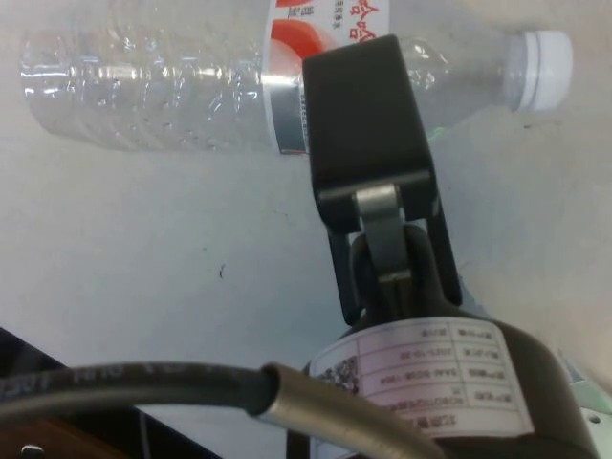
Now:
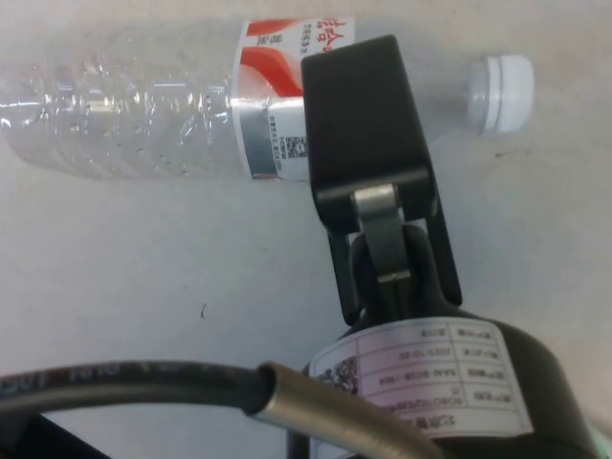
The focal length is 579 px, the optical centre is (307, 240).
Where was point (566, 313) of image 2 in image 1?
[584, 282]
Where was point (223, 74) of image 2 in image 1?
[253, 48]
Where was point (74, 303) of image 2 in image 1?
[95, 264]
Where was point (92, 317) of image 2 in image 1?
[113, 277]
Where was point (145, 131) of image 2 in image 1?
[173, 106]
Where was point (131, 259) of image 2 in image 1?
[152, 223]
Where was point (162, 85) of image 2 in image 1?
[190, 59]
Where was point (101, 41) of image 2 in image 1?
[125, 8]
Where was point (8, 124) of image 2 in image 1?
[31, 93]
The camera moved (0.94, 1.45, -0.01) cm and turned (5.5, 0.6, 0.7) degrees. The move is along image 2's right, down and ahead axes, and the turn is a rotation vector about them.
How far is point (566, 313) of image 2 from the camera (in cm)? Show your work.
In image 1: (584, 282)
Lens distortion: small
Corrected for the turn = (584, 282) rotated by (-5.5, -0.6, -0.7) degrees = (581, 335)
Parallax in y = 335 − 313 = 22 px
Pixels from centre = 335 − 240 = 95 px
Depth = (focal length × move down − pixels from centre × move ahead) / parallax = (579 × 1.45 − 95 × (-0.01)) / 22 = (839.55 − (-0.95)) / 22 = 840.5 / 22 = 38.2 cm
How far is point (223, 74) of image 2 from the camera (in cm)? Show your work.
In image 1: (253, 48)
Lens distortion: small
Corrected for the turn = (253, 48) rotated by (-5.5, -0.6, -0.7) degrees = (246, 108)
Parallax in y = 108 − 74 = 34 px
Pixels from centre = 108 − 240 = -132 px
Depth = (focal length × move down − pixels from centre × move ahead) / parallax = (579 × 1.45 − (-132) × (-0.01)) / 34 = (839.55 − 1.32) / 34 = 838.23 / 34 = 24.7 cm
